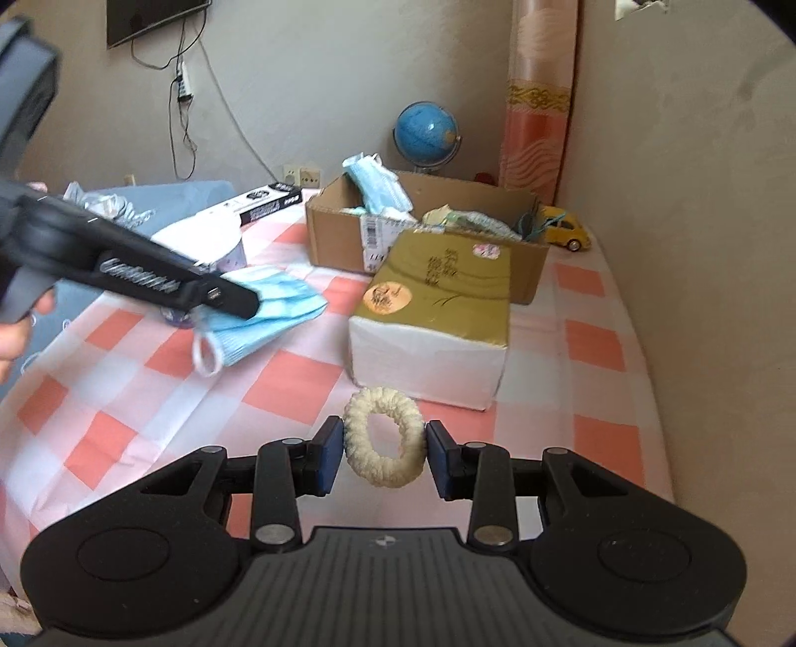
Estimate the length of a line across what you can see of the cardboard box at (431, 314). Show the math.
Actual span ~ 9.0 cm
Edge pixels: (361, 301), (508, 330)
Span in the image = sqrt((508 - 361)**2 + (330 - 301)**2) = 150 px
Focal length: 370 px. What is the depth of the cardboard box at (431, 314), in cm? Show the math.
Depth = focal length * actual span / span in the image = 370 * 9.0 / 150 = 22.2 cm
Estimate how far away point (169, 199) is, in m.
0.795
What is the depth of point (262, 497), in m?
0.066
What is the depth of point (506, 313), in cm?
21.9
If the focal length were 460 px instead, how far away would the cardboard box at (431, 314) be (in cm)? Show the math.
Depth = focal length * actual span / span in the image = 460 * 9.0 / 150 = 27.6 cm
